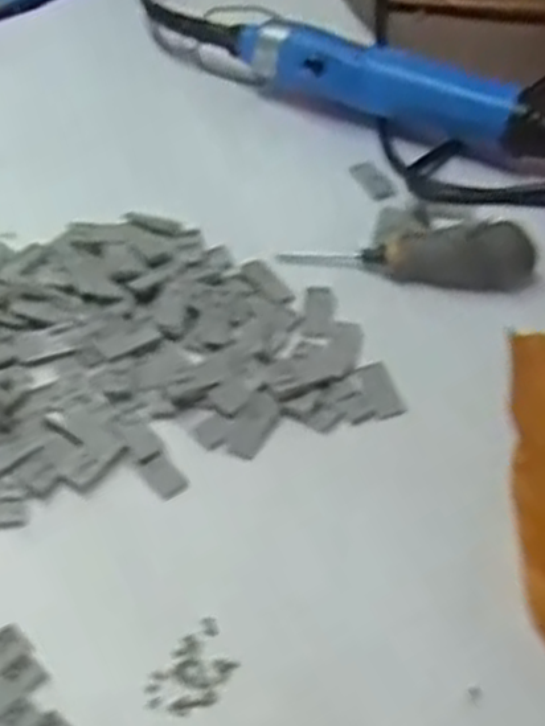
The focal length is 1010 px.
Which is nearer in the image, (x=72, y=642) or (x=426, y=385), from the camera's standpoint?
(x=72, y=642)

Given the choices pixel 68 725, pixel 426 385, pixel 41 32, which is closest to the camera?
pixel 68 725

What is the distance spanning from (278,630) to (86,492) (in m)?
0.105

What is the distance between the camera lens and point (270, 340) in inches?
18.65

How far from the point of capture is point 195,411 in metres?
0.446

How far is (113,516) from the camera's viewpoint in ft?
1.365

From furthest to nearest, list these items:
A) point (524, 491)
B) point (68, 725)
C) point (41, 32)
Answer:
point (41, 32) → point (524, 491) → point (68, 725)

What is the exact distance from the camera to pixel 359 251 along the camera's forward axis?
51.6cm

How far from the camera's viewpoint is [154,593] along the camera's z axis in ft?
1.284

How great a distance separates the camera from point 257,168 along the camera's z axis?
0.567 metres

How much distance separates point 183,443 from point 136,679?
0.109 metres

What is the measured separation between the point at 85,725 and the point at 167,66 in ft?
1.289

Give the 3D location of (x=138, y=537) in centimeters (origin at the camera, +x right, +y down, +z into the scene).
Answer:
(-5.5, 7.2, 40.9)

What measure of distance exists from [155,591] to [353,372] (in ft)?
0.453

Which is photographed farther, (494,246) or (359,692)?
(494,246)

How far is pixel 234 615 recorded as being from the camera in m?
0.381

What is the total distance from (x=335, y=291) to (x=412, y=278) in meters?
0.039

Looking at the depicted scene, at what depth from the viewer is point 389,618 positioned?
14.73 inches

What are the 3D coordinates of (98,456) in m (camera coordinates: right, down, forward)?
(-0.075, 0.041, 0.432)

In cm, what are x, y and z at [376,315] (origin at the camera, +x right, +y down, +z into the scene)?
(5.0, -2.2, 49.0)

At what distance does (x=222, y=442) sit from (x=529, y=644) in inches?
6.07

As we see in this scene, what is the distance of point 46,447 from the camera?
0.436 meters
